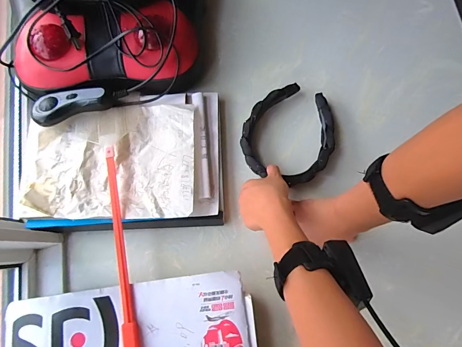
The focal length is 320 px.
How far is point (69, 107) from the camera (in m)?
0.485
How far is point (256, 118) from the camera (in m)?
0.497
